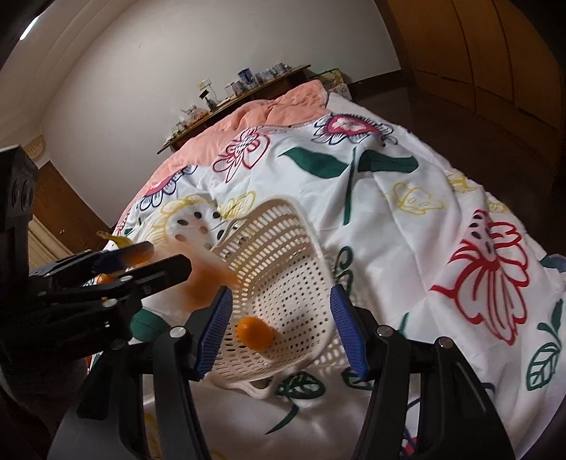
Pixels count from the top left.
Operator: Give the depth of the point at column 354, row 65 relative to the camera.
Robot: The depth is 216.4 cm.
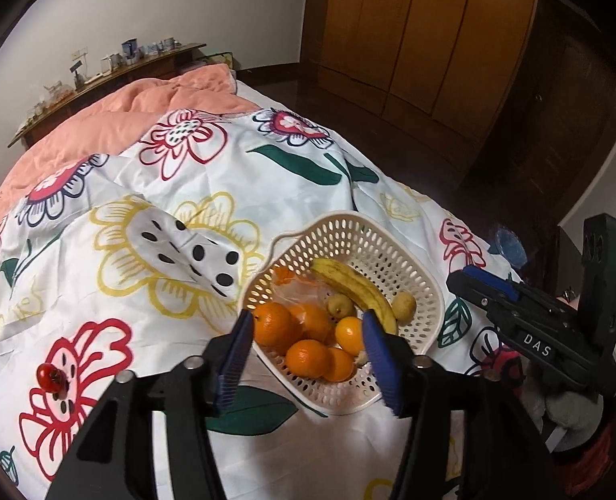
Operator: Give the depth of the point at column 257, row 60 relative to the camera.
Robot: The depth is 234.4 cm.
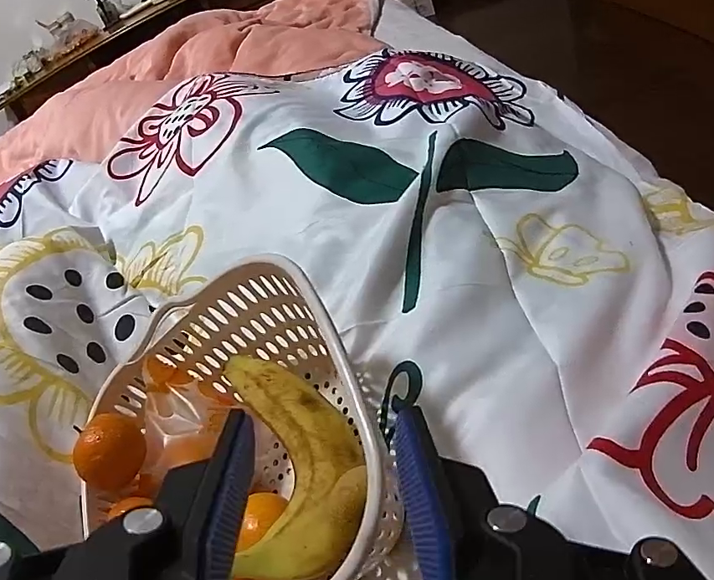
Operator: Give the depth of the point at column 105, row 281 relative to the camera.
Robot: The depth is 37.5 cm.
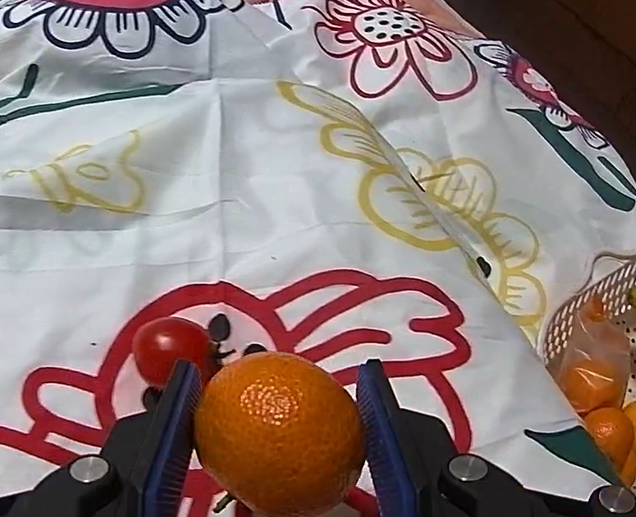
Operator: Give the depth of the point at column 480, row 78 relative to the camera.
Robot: The depth is 45.8 cm.
